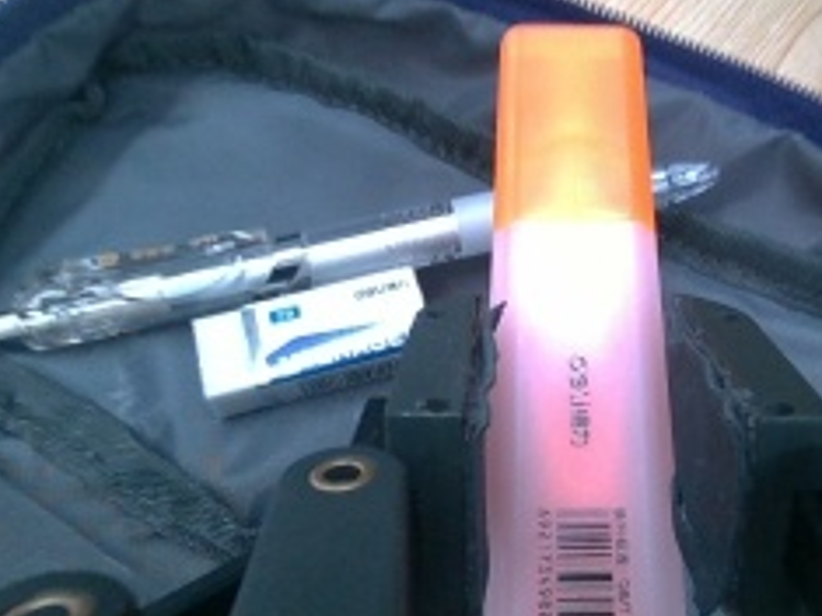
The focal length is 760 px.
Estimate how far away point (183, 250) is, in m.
0.156
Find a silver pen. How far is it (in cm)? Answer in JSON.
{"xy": [113, 292], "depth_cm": 15.0}
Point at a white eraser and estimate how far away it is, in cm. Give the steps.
Pixel: (309, 344)
Edges: (301, 294), (323, 390)
Size in the image = √((323 − 301)² + (390 − 294)²) = 98 px
Real size ≈ 1.9 cm
Depth = focal length × real size / size in the image = 760 × 1.9 / 98 = 14.7 cm
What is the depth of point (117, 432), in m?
0.143
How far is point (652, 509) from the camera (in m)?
0.098
